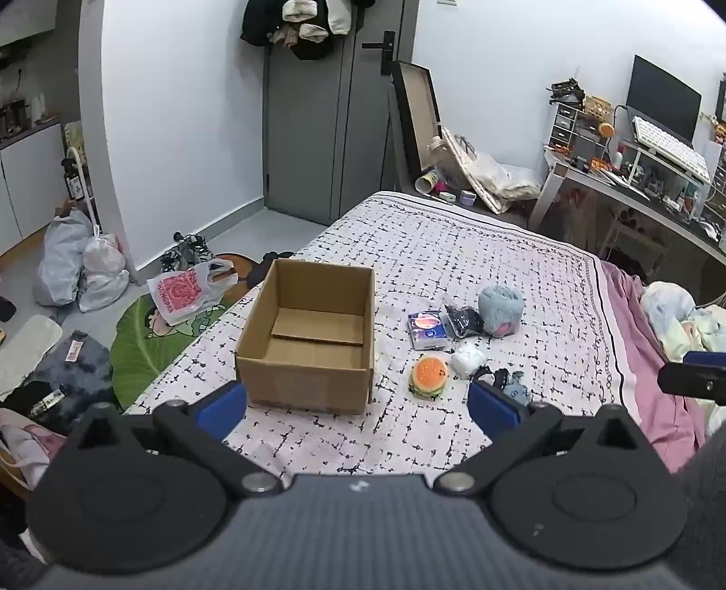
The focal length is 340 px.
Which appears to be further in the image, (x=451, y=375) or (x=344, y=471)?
(x=451, y=375)

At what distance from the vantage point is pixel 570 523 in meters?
0.040

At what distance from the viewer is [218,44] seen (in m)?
1.085

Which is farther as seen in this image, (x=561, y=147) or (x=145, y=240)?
(x=145, y=240)

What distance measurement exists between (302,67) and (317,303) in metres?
1.416

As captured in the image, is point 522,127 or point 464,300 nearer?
point 464,300

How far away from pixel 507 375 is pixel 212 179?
5.080ft

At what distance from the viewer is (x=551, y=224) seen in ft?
3.681

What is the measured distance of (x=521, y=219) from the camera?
3.459ft

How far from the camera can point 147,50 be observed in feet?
2.658

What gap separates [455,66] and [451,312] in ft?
3.767

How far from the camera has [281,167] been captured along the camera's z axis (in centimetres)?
174.3

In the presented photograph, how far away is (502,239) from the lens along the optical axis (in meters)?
0.832

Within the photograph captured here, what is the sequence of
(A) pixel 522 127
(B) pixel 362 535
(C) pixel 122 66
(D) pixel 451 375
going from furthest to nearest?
(A) pixel 522 127, (C) pixel 122 66, (D) pixel 451 375, (B) pixel 362 535

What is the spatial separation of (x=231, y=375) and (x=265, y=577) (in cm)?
44.1

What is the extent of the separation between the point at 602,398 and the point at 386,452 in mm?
376

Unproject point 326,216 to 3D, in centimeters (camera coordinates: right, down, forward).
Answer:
(-18.1, -46.6, 179.6)

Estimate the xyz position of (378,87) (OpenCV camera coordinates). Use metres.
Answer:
(0.083, -0.947, 1.278)

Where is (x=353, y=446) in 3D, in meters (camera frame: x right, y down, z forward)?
(-0.007, 0.178, 0.392)

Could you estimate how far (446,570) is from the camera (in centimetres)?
3.7

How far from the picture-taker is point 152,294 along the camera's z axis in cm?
112.5

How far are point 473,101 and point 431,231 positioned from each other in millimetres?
778

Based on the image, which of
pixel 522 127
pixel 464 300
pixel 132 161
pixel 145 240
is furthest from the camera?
pixel 145 240
